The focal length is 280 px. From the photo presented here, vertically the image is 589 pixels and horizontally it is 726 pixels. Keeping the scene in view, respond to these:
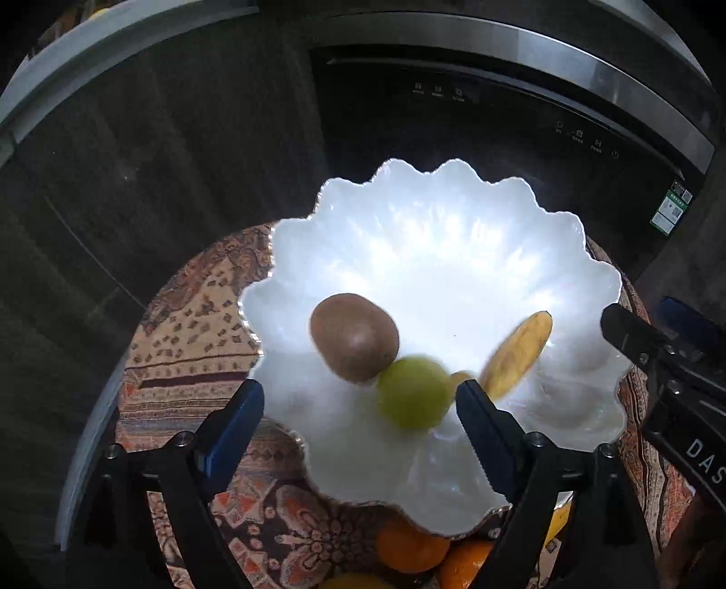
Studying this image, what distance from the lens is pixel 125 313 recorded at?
0.906 ft

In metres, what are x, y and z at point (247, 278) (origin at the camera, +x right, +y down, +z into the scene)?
(-0.113, -0.030, 0.267)

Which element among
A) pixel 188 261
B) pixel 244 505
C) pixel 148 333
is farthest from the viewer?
pixel 188 261

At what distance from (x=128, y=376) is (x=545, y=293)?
41.6 cm

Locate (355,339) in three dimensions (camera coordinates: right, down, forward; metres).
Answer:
(-0.003, 0.018, 0.166)

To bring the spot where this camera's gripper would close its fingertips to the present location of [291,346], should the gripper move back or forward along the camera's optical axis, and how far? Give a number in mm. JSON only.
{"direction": "forward", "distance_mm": 53}

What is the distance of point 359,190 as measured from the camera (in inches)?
8.98

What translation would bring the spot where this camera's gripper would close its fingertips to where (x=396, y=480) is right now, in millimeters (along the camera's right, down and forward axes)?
(21, 62, 5)

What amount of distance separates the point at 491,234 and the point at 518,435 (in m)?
0.207

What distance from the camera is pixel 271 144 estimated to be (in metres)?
0.386

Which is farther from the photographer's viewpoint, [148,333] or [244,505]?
[148,333]

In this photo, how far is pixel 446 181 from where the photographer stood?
233 millimetres

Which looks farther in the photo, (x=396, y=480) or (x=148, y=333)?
(x=148, y=333)

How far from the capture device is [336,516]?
6.10 inches

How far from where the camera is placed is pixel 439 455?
0.159 metres

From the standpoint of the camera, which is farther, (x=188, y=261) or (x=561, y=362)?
(x=188, y=261)

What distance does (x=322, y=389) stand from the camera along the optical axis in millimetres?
181

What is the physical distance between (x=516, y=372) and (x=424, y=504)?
106 millimetres

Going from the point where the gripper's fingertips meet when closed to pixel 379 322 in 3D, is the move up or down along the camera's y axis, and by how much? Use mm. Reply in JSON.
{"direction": "up", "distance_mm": 25}

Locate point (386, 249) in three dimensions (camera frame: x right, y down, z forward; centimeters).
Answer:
(2.4, -5.1, 24.2)

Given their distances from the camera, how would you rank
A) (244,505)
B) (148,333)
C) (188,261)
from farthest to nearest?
(188,261) → (148,333) → (244,505)

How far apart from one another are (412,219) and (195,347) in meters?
0.235

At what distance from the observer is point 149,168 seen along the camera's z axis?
0.758 feet

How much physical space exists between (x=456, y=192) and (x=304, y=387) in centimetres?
21.2

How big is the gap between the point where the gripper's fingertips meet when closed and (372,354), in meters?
0.037

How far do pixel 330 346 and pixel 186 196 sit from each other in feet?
1.007

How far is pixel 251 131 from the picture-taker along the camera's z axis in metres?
0.338
